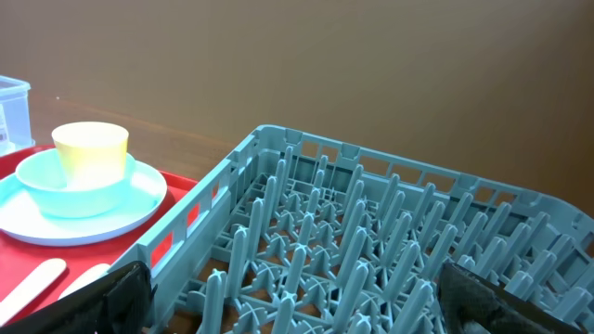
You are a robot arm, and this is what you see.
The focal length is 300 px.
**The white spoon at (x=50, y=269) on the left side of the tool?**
Yep.

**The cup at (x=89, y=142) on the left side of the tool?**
Yep.

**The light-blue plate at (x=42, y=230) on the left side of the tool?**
Yep.

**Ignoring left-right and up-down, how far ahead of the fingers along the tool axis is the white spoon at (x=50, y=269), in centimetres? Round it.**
14 centimetres forward.

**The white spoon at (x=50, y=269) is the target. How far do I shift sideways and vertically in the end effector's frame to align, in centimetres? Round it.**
Go 23 centimetres left and 13 centimetres down.

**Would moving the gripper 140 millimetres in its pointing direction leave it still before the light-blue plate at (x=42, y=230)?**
Yep.

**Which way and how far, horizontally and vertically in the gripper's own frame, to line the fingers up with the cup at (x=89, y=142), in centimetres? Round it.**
Shift 24 centimetres left and 5 centimetres down.

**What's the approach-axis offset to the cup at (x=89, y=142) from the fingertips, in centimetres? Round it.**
Around 26 centimetres forward.

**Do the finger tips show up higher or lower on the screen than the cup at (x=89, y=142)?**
In the photo, the finger tips appear lower than the cup at (x=89, y=142).

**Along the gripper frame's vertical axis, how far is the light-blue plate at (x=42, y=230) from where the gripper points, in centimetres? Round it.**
You'd move 12 centimetres down.

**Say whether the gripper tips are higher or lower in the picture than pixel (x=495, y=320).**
The gripper tips are higher in the picture.

